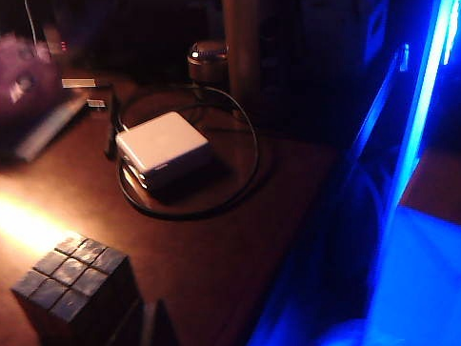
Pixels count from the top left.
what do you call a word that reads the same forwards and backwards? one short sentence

It's called a palindrome.

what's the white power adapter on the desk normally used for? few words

powering or charging electronics

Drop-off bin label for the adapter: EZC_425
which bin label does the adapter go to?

The adapter goes to the bin labelled EZC_425.

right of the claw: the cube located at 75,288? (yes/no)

No

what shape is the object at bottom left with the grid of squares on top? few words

a cube

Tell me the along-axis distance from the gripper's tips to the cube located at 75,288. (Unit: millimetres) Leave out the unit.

126

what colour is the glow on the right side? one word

Blue

